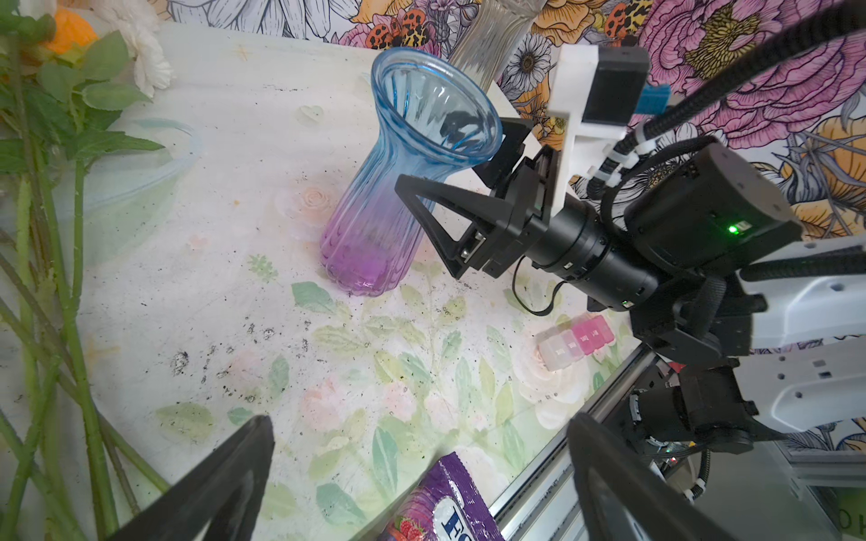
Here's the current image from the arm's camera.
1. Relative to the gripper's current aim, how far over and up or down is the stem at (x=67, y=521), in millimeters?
Left by 230 millimeters, down by 145 millimeters.
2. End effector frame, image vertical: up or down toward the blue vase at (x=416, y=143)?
Up.
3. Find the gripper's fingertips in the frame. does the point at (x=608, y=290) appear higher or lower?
Higher.
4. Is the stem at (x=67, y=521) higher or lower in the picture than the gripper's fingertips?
Lower.
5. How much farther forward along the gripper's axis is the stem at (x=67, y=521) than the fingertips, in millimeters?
About 47 millimeters.
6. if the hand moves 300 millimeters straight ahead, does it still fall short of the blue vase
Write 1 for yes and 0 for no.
0
